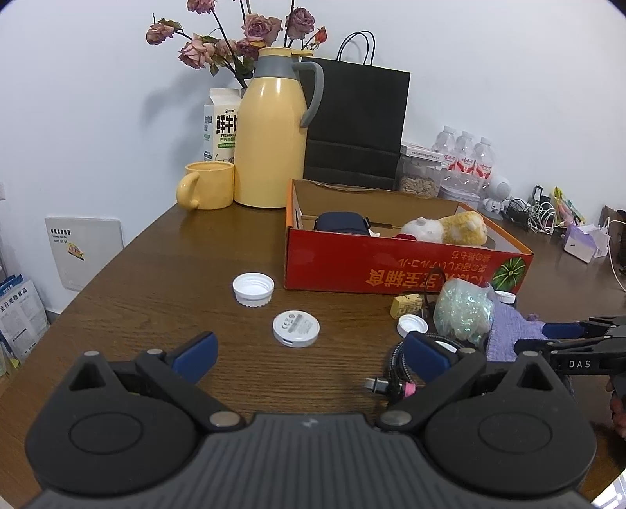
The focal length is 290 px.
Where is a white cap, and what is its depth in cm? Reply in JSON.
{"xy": [253, 289], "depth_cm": 28.2}
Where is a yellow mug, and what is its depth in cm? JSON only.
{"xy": [207, 186], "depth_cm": 49.2}
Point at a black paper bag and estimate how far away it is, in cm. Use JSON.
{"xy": [355, 131], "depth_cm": 61.5}
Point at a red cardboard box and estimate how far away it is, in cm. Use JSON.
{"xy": [320, 260], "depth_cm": 29.5}
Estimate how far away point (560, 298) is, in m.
0.358
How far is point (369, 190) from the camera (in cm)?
49.1
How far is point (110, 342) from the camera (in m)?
0.209
